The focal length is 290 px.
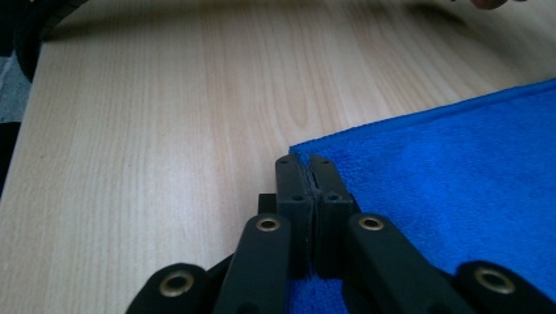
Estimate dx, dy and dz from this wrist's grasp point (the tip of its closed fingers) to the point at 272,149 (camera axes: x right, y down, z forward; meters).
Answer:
(-0.011, -0.010, 0.020)

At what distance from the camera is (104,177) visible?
0.119 m

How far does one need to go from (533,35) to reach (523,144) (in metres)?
0.116

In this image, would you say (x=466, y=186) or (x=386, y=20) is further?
(x=386, y=20)

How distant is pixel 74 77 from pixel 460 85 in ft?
0.685

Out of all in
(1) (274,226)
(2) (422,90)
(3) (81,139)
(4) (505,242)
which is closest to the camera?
(1) (274,226)

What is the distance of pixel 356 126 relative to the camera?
0.449 ft

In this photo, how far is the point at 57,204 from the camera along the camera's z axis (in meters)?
0.112

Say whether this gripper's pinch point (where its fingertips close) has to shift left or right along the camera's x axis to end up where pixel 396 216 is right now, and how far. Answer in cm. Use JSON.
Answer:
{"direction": "right", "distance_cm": 3.3}

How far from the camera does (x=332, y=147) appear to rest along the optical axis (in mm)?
120

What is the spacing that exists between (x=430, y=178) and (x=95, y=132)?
0.146 m

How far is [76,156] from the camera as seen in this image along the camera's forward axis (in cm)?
12.3

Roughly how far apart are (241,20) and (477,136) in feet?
0.470

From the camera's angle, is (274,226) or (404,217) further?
(404,217)

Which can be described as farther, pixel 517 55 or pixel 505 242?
pixel 517 55

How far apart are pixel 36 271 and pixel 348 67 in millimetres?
167

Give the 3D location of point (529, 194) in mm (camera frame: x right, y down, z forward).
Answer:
(95, 14, 107)

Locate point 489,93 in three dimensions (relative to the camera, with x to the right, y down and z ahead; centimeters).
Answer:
(12.1, -3.6, 16.1)

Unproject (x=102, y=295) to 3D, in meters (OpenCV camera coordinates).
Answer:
(-0.061, 0.048, 0.099)

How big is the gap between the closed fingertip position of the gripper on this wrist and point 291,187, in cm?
3.1

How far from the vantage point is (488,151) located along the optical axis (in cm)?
12.3

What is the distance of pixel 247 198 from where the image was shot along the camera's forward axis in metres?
0.120

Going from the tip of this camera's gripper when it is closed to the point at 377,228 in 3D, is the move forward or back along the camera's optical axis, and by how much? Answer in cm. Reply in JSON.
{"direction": "back", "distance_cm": 4.5}

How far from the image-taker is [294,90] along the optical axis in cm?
15.0

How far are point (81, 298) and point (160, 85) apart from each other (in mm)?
98

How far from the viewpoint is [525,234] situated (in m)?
0.096

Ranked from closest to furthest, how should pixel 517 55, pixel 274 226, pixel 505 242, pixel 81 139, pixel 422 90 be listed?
pixel 274 226 → pixel 505 242 → pixel 81 139 → pixel 422 90 → pixel 517 55
